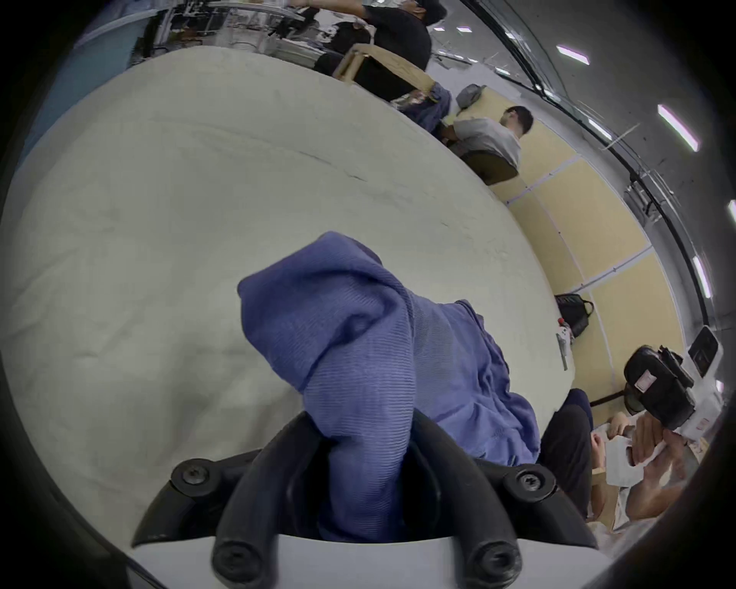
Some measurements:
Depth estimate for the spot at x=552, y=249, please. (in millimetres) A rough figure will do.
about 1275 millimeters
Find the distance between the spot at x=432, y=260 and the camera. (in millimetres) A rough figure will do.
about 277 millimeters
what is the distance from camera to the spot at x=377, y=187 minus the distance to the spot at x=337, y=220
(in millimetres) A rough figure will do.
about 70 millimeters
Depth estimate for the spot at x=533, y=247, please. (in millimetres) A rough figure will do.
about 1416 millimeters
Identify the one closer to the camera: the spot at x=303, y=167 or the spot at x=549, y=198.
the spot at x=303, y=167
